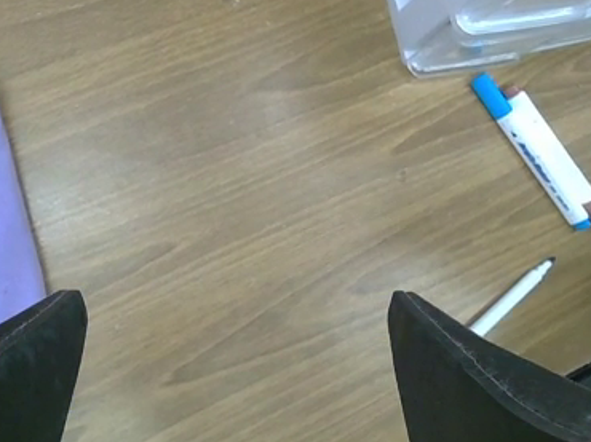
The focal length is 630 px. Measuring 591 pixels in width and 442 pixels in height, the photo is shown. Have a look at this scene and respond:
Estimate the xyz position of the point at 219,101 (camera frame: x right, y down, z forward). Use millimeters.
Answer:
(-46, -71, 372)

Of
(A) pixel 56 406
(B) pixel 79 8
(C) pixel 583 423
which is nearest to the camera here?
(C) pixel 583 423

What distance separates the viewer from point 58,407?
0.419 ft

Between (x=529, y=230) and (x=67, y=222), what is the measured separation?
29.1 cm

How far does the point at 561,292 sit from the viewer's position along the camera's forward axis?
42.2cm

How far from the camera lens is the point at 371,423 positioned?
38.6 cm

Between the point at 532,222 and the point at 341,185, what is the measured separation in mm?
134

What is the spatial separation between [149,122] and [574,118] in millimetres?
282

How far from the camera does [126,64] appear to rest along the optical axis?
36.0 centimetres

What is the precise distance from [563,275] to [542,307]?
0.086ft

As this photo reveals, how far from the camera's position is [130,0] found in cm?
36.3

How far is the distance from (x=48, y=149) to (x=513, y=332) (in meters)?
0.310

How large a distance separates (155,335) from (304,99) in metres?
0.167

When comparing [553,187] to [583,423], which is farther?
[553,187]

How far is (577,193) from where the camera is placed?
1.369 ft

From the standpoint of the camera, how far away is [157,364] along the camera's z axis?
35.6 cm

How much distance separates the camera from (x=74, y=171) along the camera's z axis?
1.148 ft

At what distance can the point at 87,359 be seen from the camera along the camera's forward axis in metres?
0.347

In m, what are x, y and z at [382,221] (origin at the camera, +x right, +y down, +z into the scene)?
(0.054, 0.000, 0.394)

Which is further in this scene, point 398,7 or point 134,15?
point 398,7

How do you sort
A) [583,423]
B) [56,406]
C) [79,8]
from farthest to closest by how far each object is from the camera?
[79,8] > [56,406] > [583,423]

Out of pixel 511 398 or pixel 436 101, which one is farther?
pixel 436 101

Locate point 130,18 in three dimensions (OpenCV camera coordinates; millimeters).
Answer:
(-97, -119, 362)
